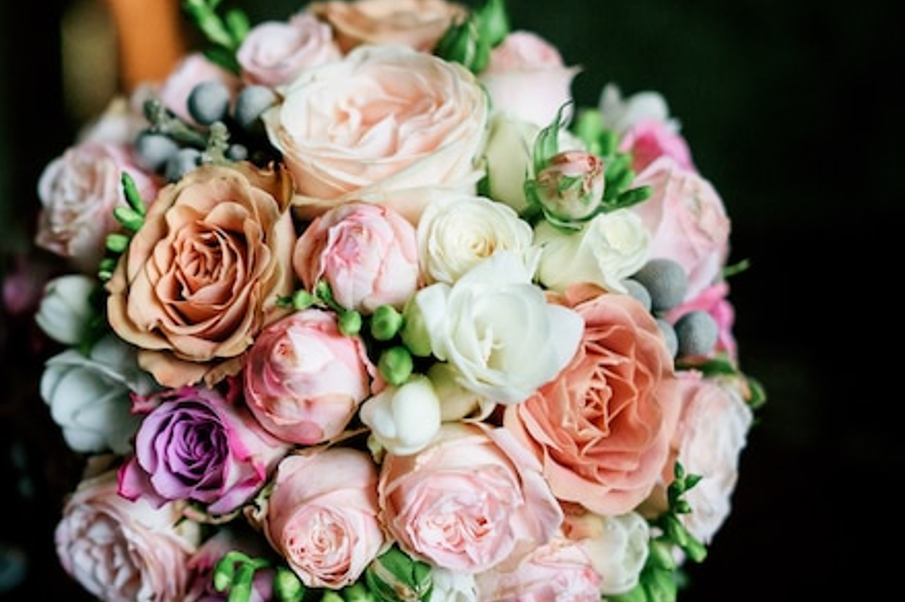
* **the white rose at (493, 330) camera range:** 41.5 cm
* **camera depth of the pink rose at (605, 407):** 44.0 cm
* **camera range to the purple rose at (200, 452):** 43.9 cm
